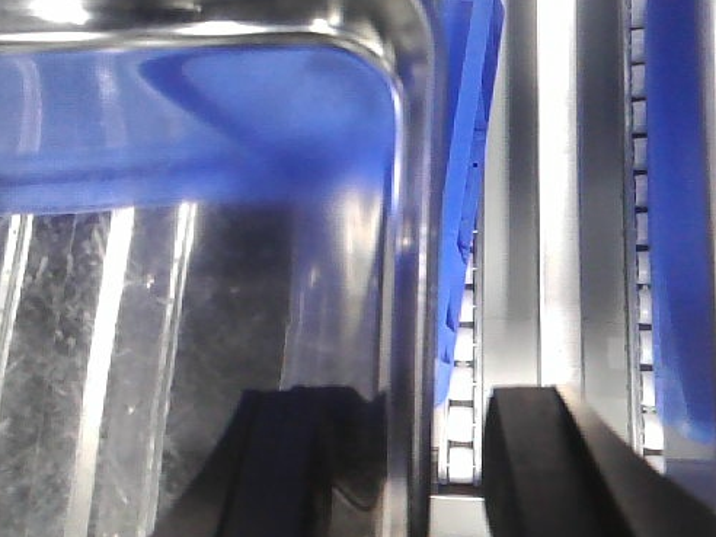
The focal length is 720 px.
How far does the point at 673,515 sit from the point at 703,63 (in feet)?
0.213

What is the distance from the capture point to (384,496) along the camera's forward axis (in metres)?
0.120

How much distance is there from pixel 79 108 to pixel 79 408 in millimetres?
73

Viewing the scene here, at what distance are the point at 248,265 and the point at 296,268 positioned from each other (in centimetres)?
1.2

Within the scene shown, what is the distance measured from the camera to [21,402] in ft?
0.606

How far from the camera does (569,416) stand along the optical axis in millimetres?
103

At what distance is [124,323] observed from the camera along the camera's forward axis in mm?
181

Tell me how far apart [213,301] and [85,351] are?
39mm

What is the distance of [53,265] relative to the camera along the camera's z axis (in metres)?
0.189

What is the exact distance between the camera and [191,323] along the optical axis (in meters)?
0.172

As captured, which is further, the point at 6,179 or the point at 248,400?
the point at 6,179

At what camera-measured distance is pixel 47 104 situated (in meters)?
0.181

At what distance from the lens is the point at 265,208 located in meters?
0.168

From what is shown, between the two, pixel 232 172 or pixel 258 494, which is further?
pixel 232 172

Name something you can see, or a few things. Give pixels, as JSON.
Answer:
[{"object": "narrow steel roller track", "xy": [553, 205]}]

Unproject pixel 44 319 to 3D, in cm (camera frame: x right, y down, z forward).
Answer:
(-7.8, 1.3, 18.7)

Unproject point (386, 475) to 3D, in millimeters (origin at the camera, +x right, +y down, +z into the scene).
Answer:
(5, 34, 120)
